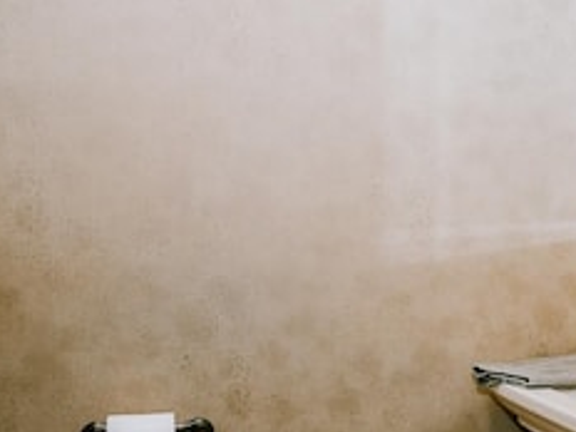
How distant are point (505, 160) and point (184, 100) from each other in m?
0.63

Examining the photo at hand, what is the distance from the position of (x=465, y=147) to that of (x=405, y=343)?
415mm

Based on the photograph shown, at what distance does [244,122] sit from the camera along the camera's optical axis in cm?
179

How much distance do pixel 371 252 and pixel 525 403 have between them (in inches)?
17.3

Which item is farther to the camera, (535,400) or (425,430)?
(425,430)

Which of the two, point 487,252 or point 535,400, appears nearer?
point 535,400

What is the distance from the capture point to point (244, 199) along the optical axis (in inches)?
70.4

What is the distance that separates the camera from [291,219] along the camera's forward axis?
70.7 inches

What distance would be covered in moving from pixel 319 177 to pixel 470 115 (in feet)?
1.09

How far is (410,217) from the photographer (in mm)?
1824

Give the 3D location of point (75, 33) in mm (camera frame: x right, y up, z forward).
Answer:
(-355, 311, 1770)

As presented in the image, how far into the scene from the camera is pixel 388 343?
181 centimetres

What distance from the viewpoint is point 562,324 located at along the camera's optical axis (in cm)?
186

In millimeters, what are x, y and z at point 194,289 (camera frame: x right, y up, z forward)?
(-167, -140, 1776)

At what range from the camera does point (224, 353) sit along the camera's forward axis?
5.83 feet

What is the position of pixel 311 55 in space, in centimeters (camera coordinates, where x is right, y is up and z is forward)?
(5, 30, 181)

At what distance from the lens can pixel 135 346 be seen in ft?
5.78

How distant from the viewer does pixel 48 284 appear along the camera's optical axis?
175cm

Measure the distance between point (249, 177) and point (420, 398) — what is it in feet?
1.80

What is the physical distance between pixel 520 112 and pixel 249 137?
21.5 inches
